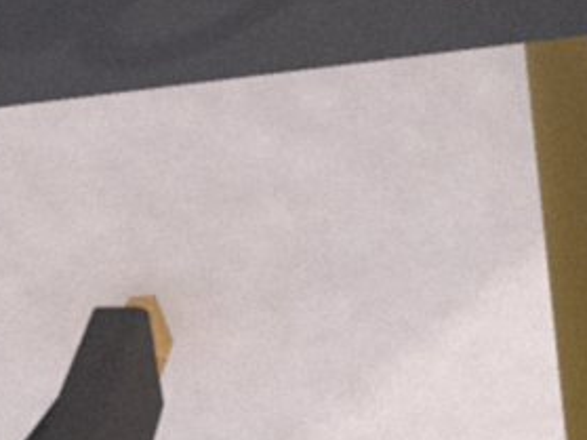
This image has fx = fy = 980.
Is point (184, 375) at a shallower depth than point (70, 108)?
[a] No
[b] Yes
[a]
What distance is point (196, 333) from the camera at?
[a] 0.21 m
[b] 1.72 m
[c] 0.86 m
[d] 0.43 m
[b]
is point (411, 188) nearer to camera compared to point (36, 337)
[a] Yes
[b] No
[a]
Using depth, how far is point (196, 333) from point (36, 337)?
[a] 0.48 m
[b] 0.28 m
[b]
